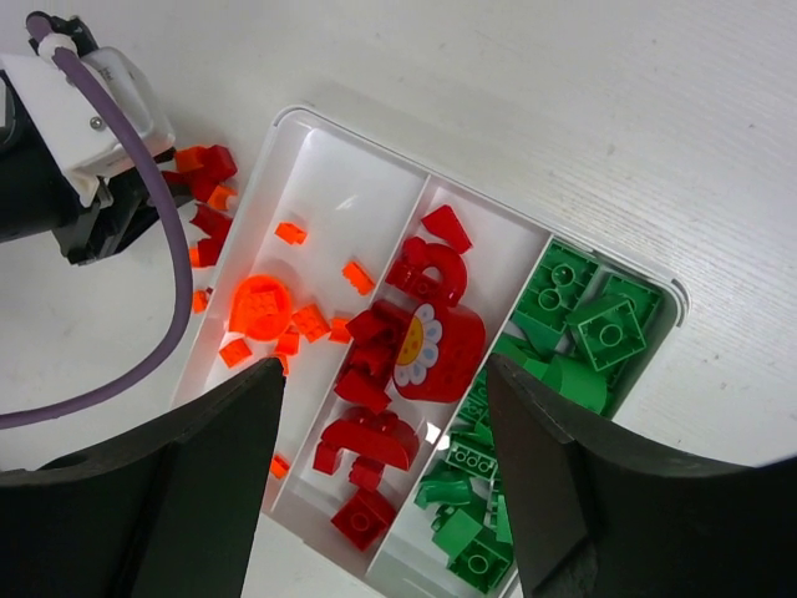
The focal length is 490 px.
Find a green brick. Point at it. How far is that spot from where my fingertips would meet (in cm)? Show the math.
Where the fingertips would meet: at (383, 366), depth: about 14.9 cm
Green brick: at (607, 333), depth: about 27.8 cm
Forward = object depth - fingertip depth = 27.8 - 14.9 = 12.9 cm
Right of the fingertips: about 12.2 cm
Down from the fingertips: about -0.2 cm
Distance = sqrt(forward^2 + right^2 + down^2) = sqrt(12.9^2 + 12.2^2 + (-0.2)^2) = 17.8 cm
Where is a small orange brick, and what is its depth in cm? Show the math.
Pixel: (311, 323)
Edge pixels: (302, 308), (319, 338)
Apparent size = sqrt((319 - 302)^2 + (338 - 308)^2) = 34 px
True size: about 2.4 cm
Distance = focal length * true size / apparent size = 490 * 2.4 / 34 = 34.6 cm
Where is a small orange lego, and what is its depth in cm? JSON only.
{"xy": [355, 273], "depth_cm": 33.8}
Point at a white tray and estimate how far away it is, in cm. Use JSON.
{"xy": [361, 198], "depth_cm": 33.8}
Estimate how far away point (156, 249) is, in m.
0.388
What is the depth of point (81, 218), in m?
0.262
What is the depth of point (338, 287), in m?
0.349
